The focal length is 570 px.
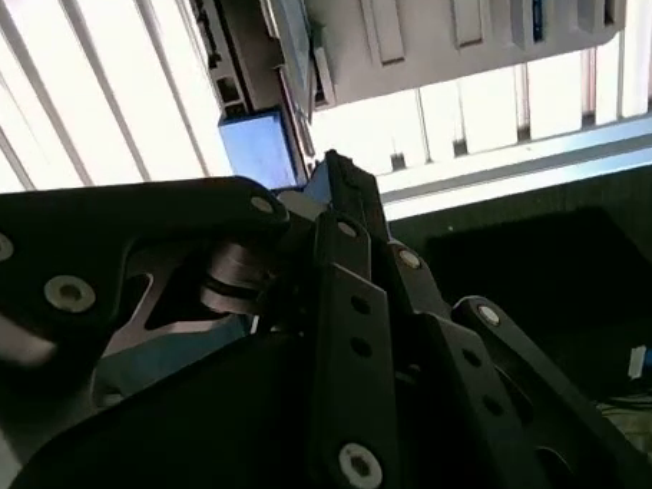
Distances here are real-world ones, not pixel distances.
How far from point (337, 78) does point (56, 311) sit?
274 mm

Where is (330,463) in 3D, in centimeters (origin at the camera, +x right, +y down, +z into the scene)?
(0.0, 2.5, 6.5)

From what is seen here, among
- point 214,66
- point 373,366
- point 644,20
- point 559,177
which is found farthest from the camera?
point 559,177

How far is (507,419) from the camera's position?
0.087 metres

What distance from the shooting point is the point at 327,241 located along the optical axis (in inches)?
4.56

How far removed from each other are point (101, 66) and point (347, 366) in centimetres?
30.0

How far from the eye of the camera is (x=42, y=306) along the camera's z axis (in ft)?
0.234

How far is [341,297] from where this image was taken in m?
0.096

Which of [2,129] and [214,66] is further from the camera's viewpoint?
[2,129]

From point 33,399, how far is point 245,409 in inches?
1.09

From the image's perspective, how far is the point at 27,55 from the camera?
315mm

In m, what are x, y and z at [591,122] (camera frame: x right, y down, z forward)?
(0.163, -0.075, 0.353)

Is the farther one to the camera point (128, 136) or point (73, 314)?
point (128, 136)

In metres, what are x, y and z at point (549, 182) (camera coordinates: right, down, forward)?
(0.146, -0.040, 0.375)

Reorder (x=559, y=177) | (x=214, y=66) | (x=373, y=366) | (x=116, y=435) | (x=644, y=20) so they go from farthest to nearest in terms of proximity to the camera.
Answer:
(x=559, y=177)
(x=644, y=20)
(x=214, y=66)
(x=373, y=366)
(x=116, y=435)

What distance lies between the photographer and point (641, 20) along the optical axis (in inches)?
12.48

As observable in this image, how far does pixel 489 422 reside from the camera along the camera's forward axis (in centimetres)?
8.4

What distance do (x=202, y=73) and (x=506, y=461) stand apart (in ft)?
0.967

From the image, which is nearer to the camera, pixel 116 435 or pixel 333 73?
pixel 116 435

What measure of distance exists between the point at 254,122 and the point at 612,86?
25.6 cm

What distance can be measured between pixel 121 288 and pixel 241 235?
0.103 ft

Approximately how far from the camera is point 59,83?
326mm

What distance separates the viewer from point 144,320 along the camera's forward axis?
0.102m
